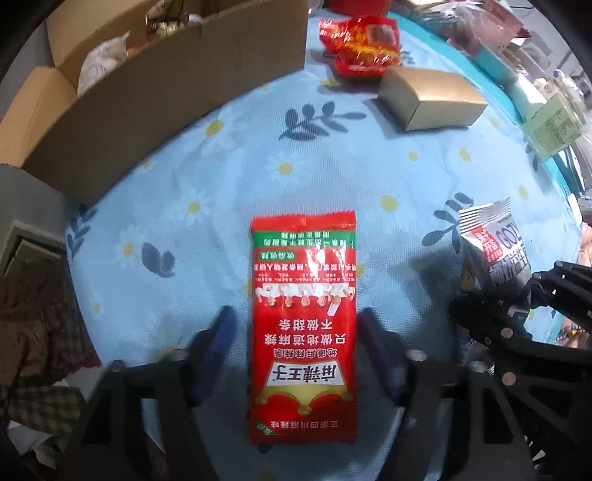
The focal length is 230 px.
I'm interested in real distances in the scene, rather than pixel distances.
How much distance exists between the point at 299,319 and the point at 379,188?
0.284 ft

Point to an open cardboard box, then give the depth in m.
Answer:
(166, 99), 0.106 m

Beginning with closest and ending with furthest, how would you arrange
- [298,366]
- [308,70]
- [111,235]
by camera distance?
[298,366]
[111,235]
[308,70]

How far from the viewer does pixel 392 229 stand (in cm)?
11.9

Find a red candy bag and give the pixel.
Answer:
(362, 44)

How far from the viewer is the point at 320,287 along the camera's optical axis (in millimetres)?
102

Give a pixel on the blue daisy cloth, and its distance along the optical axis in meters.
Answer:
[206,228], 0.118 meters

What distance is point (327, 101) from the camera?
139mm

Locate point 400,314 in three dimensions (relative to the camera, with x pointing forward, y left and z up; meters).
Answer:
(0.108, -0.056, -0.034)

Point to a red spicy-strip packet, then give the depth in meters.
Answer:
(303,326), 0.098 meters

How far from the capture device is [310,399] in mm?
89

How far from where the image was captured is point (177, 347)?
102 millimetres

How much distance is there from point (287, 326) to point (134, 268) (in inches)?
3.81

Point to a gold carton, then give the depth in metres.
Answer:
(433, 99), 0.100 metres

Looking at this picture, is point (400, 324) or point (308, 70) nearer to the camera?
point (400, 324)

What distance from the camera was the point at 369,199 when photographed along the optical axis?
0.123 metres

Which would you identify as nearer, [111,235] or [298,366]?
[298,366]

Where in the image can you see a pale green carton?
[552,125]

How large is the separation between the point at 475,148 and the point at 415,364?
184mm

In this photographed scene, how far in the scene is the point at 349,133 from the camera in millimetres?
133

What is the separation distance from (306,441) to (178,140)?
20.1cm

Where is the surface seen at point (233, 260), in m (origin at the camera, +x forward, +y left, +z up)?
(0.114, 0.032, -0.005)

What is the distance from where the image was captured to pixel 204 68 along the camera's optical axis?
0.103 meters
